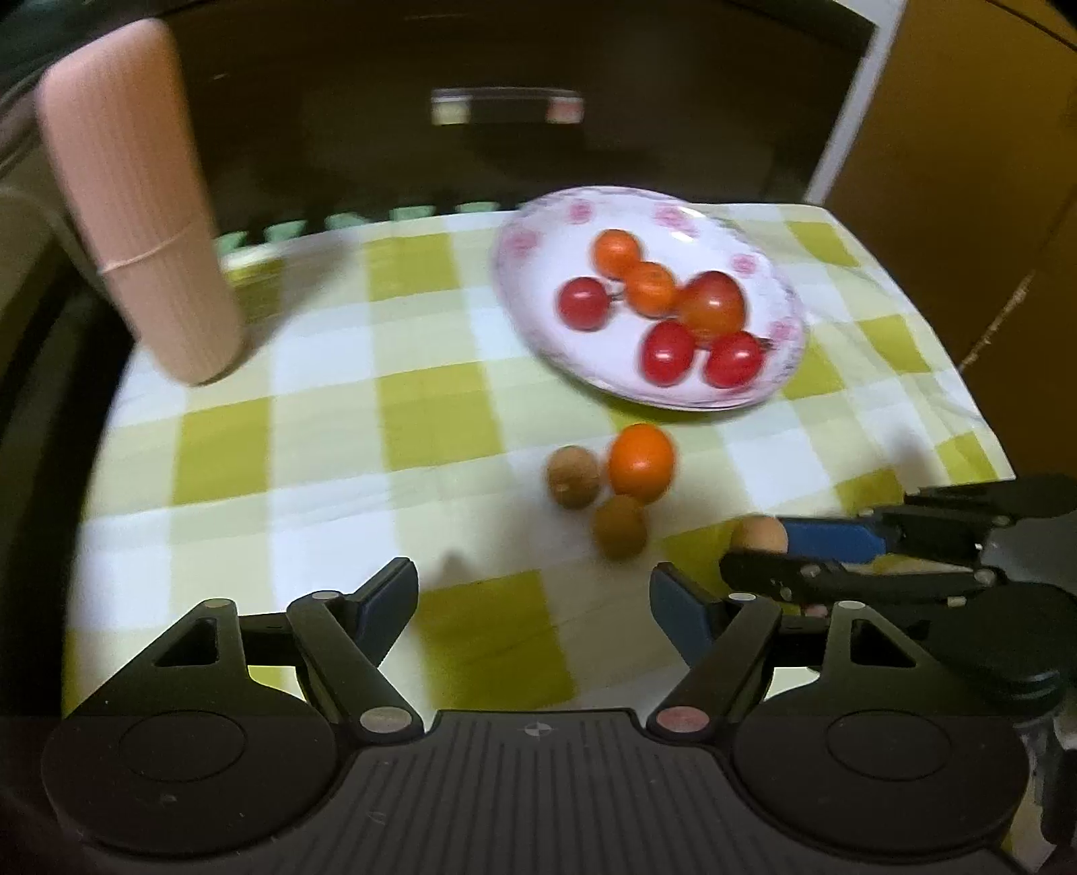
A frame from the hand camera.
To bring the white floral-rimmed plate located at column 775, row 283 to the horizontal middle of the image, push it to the left.
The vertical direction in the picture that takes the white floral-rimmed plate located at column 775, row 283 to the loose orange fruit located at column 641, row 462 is down.
